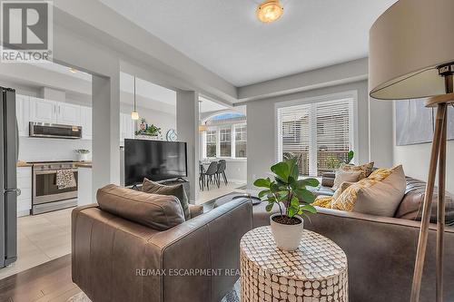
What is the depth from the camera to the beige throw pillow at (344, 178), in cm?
264.9
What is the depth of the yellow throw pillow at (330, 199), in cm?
179.3
